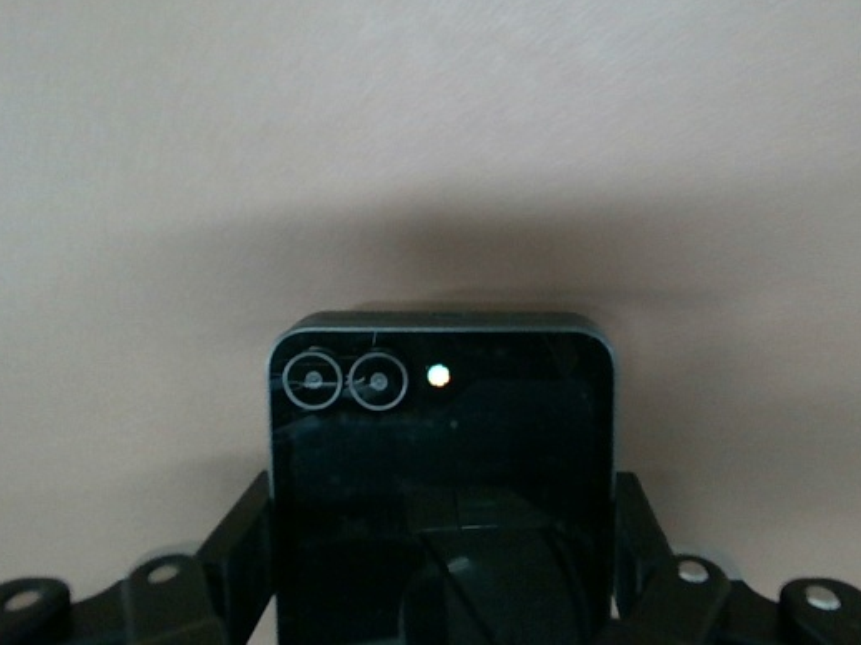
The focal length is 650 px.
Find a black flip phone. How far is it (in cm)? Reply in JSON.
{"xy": [442, 474], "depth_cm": 12.7}
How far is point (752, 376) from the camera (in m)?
0.159
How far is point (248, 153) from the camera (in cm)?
15.4
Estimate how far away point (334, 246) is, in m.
0.158
